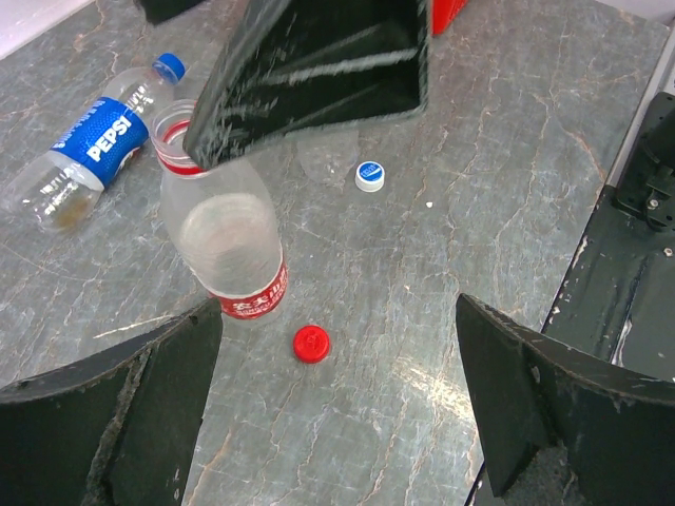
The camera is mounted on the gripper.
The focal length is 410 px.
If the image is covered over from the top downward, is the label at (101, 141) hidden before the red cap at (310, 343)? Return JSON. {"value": "yes"}
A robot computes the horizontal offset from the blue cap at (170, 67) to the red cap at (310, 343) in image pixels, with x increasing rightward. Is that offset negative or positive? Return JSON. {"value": "positive"}
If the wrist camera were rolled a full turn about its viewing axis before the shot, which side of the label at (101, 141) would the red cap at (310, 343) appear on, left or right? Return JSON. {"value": "right"}
